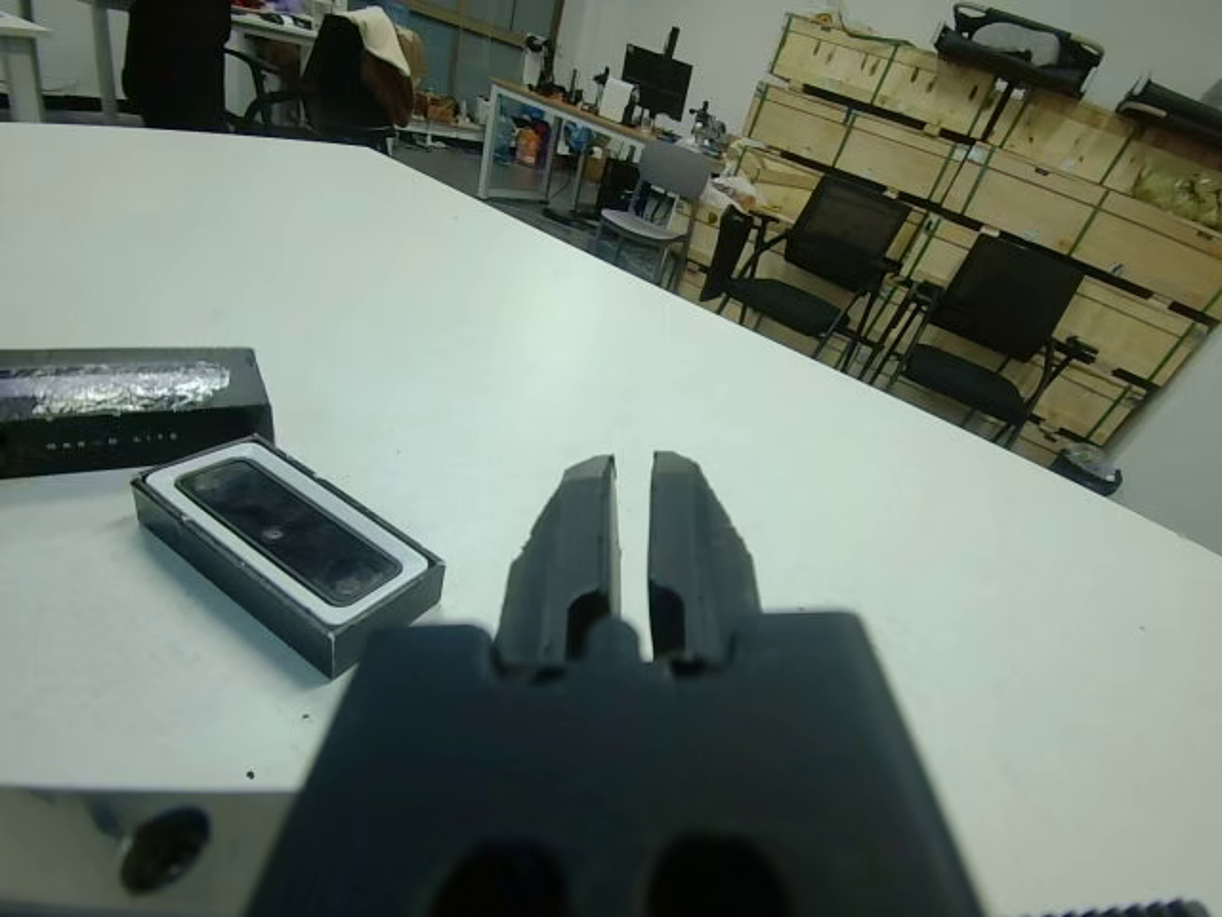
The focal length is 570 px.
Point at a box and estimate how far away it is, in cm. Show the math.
Position in the image: (247, 595)
Edge pixels: (236, 601), (331, 486)
Apparent size = sqrt((331 - 236)**2 + (601 - 486)**2) = 149 px
True size ~ 5.1 cm
Distance from the camera = focal length * true size / apparent size = 570 * 5.1 / 149 = 19.5 cm
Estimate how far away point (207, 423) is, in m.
0.237
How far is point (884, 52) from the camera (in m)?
2.673
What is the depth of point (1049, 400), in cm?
253.0
